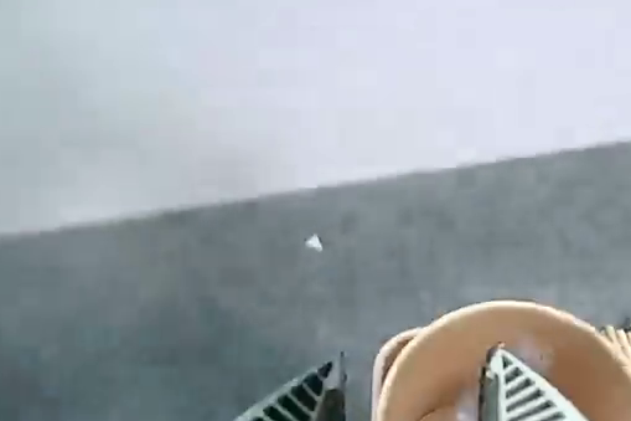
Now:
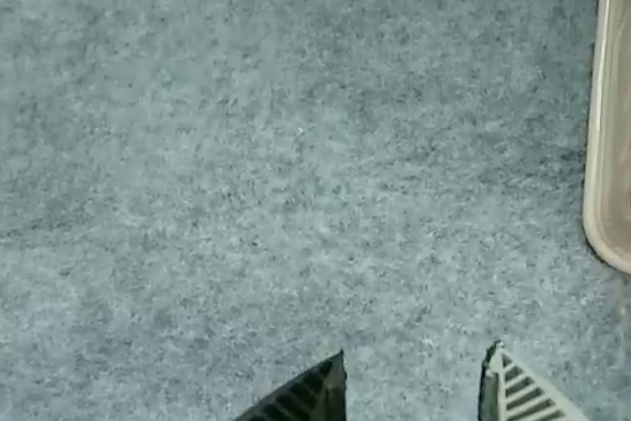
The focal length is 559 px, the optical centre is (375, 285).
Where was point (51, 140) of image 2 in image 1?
out of view
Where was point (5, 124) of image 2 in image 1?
out of view
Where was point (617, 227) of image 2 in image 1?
out of view
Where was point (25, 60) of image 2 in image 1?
out of view
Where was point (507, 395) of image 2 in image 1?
on the gripper
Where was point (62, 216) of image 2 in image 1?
out of view
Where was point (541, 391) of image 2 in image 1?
on the gripper
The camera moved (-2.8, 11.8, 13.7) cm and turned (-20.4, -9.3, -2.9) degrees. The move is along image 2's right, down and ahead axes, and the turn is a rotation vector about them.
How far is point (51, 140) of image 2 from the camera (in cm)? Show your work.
In image 1: out of view, so can't triangulate
Depth ≈ 20.8 cm
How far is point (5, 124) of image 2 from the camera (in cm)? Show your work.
In image 1: out of view, so can't triangulate
Depth ≈ 21.2 cm
